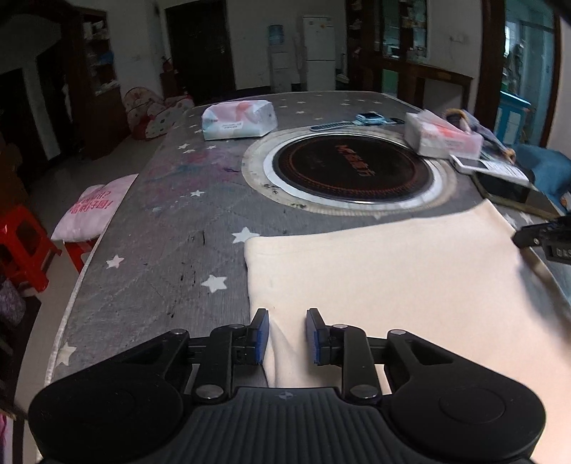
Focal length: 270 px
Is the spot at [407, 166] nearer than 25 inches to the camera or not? yep
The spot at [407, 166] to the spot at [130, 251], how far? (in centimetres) Roughly 37.5 centimetres in a straight line.
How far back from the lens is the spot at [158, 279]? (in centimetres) 21.1 centimetres, roughly.
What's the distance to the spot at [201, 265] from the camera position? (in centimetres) Close to 22.1 centimetres.
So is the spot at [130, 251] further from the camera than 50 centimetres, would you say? nope
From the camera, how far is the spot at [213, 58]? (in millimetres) It's 3428 millimetres away.
